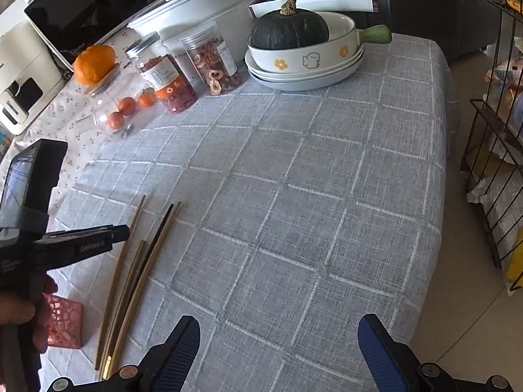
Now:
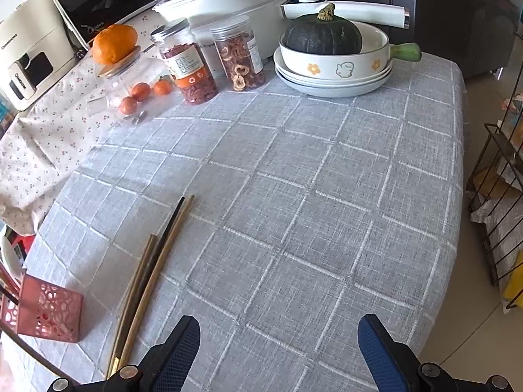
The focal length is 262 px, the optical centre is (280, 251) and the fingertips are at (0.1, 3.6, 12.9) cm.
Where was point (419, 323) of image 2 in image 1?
[400, 311]
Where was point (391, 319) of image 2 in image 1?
[368, 308]
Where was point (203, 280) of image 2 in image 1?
[186, 281]
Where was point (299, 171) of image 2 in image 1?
[272, 167]
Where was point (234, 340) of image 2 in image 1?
[215, 337]
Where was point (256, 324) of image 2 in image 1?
[234, 320]
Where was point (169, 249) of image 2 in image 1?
[156, 254]
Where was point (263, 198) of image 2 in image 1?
[238, 196]
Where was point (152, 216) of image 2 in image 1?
[141, 224]
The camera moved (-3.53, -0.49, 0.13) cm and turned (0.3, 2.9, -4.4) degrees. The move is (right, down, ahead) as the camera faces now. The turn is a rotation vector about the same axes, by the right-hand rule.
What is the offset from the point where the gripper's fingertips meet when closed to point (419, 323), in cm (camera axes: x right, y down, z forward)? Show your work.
Match in image 1: (400, 311)
Lens distortion: too large to triangulate
Depth by eye ≈ 19.4 cm
Right of the camera ≈ 11.9 cm
Down from the camera ≈ 6.2 cm
From the fingertips = (right, down, depth) - fingertips = (11.9, 6.2, 19.4) - (0.1, 3.6, 12.9) = (11.8, 2.6, 6.5) cm
If I closed now, would that point be between the fingertips? no
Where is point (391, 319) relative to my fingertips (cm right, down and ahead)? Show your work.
Match in image 1: (368, 308)
Lens distortion: too large to triangulate
Depth by eye ≈ 19.9 cm
Right of the camera ≈ 9.3 cm
Down from the camera ≈ 5.7 cm
From the fingertips = (right, down, depth) - fingertips = (9.3, 5.7, 19.9) - (0.1, 3.6, 12.9) = (9.2, 2.1, 7.0) cm
If I closed now, would that point be between the fingertips? no
